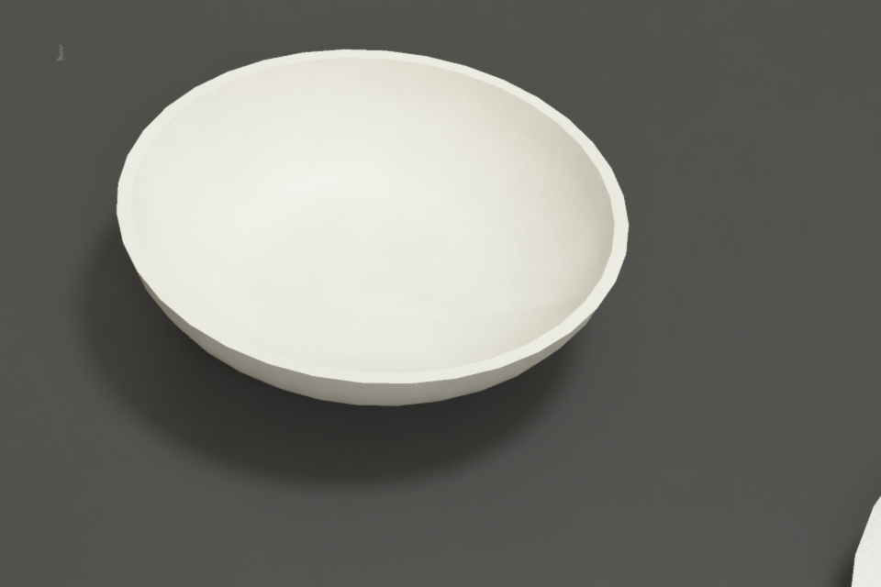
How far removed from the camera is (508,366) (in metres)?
0.51

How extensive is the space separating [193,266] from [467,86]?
0.257ft

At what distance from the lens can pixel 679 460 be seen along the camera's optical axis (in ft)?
1.75

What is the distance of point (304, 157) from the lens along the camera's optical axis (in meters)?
0.58

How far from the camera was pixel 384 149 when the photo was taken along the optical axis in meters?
0.58

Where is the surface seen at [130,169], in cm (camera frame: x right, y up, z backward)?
(-6.7, 2.7, -54.5)

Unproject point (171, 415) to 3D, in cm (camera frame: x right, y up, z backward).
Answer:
(-5.6, -2.5, -53.0)

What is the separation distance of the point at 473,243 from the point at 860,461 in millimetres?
101

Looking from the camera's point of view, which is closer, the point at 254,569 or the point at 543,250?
the point at 254,569

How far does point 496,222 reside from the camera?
1.883ft

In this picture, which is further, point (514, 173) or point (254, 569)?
point (514, 173)

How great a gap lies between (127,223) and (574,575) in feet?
0.39

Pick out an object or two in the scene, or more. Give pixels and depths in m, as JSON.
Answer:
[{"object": "bowl", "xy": [372, 225], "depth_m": 0.574}]

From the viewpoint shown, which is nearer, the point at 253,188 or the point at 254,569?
the point at 254,569

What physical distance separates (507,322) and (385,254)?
0.03 meters

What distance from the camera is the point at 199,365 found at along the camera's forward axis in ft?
1.78

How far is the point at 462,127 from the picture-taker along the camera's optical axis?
0.58 meters

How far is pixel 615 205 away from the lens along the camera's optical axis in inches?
21.61
